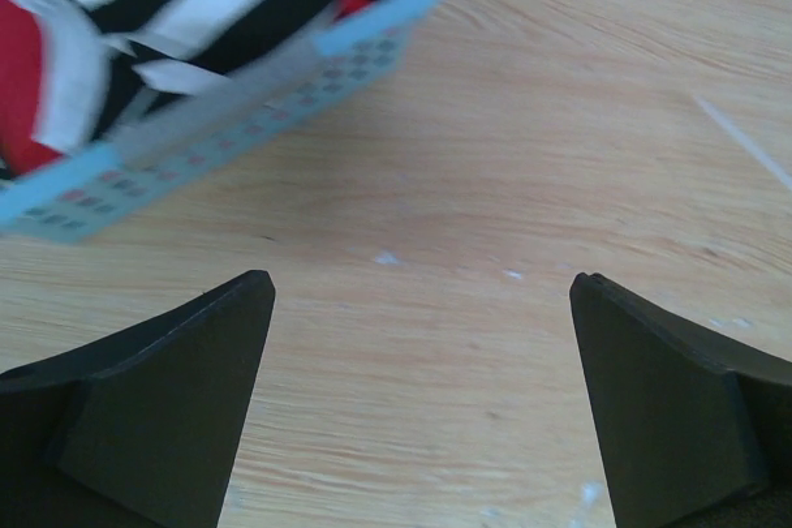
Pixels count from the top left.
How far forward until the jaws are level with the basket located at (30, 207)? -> Roughly 0.033 meters.
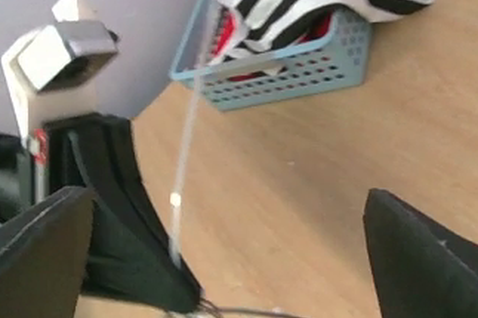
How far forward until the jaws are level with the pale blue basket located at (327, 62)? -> Roughly 0.337 meters.
